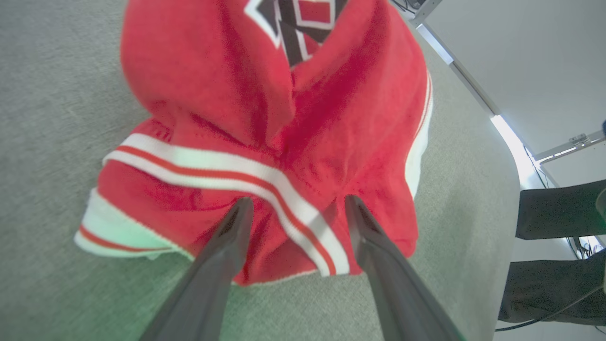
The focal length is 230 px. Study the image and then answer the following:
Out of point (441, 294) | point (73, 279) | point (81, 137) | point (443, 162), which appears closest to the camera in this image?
point (73, 279)

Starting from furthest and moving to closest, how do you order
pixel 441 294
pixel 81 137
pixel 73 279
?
pixel 441 294 → pixel 81 137 → pixel 73 279

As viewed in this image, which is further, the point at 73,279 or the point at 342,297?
the point at 342,297

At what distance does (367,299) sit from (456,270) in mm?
111

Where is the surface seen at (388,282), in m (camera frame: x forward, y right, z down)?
(0.066, 0.025, 0.034)

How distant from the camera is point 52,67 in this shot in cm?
13.1

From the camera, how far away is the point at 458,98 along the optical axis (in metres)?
0.36

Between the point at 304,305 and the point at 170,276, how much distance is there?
0.07m

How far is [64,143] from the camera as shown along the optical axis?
0.380 feet

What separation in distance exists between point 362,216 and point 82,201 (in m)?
0.13

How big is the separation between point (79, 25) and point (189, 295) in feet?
0.67

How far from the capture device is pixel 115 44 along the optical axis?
154 mm

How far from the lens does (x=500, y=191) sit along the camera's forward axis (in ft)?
0.99

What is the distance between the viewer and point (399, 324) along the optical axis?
0.186 feet

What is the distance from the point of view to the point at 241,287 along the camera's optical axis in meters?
0.12

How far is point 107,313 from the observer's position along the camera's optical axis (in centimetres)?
9.6

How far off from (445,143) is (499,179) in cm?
11.2

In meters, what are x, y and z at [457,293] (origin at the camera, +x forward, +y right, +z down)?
(0.196, 0.135, 0.113)

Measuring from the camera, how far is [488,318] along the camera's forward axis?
0.679 ft

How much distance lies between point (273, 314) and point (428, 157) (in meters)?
0.22

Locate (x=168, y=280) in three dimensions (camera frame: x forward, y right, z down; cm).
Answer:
(11.0, -6.4, 5.6)

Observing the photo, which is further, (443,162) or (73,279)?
(443,162)

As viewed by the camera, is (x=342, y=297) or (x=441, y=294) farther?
(x=441, y=294)
